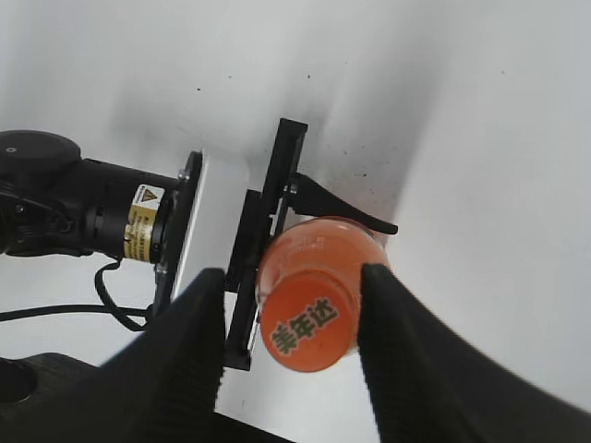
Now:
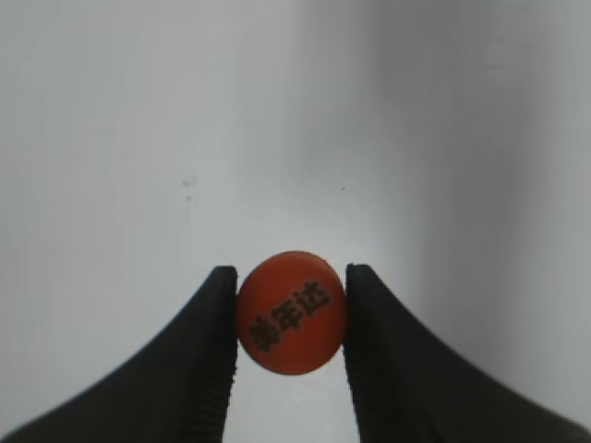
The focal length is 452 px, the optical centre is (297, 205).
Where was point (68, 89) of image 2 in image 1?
[531, 125]
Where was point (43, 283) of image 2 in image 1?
[449, 248]
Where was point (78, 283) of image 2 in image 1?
[477, 257]
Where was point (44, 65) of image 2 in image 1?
[519, 104]
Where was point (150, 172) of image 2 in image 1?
[569, 200]
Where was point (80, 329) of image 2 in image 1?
[465, 289]
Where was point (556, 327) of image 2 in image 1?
out of view
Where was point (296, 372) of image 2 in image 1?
moved
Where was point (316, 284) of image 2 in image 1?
moved
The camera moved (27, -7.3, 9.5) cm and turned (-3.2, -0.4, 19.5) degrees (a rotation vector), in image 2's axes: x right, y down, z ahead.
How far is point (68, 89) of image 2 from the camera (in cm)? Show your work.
Match in image 1: (531, 125)
Lens distortion: small
Without the rotation = (531, 125) rotated by (3.2, 0.4, -19.5) degrees = (494, 23)
Disparity in x = 494 - 68 = 426 px
Pixels from centre = 494 - 297 = 197 px
Depth = (focal length * move right - pixels from centre * move ahead) / disparity = (452 * 27 - 197 * 9.5) / 426 = (12204 - 1871.5) / 426 = 10332.5 / 426 = 24.3 cm
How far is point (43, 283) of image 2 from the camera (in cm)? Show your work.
Match in image 1: (449, 248)
Lens distortion: small
Without the rotation = (449, 248) rotated by (3.2, 0.4, -19.5) degrees = (454, 169)
Disparity in x = 454 - 43 = 411 px
Pixels from centre = 454 - 297 = 157 px
Depth = (focal length * move right - pixels from centre * move ahead) / disparity = (452 * 27 - 157 * 9.5) / 411 = (12204 - 1491.5) / 411 = 10712.5 / 411 = 26.1 cm
